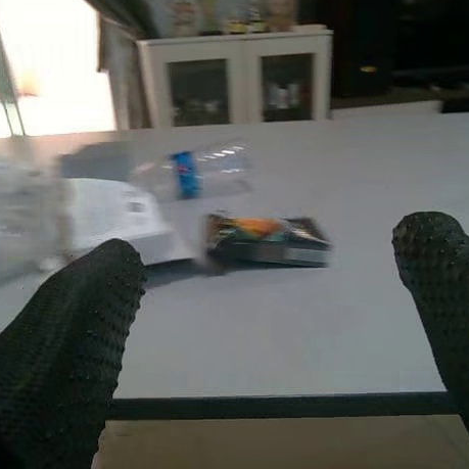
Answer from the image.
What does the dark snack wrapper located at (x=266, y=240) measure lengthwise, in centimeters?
It's about 9.4 cm long.
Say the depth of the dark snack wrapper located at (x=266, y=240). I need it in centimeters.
The depth is 31.2 cm.
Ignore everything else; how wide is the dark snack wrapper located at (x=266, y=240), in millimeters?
Best guess: 35 mm.
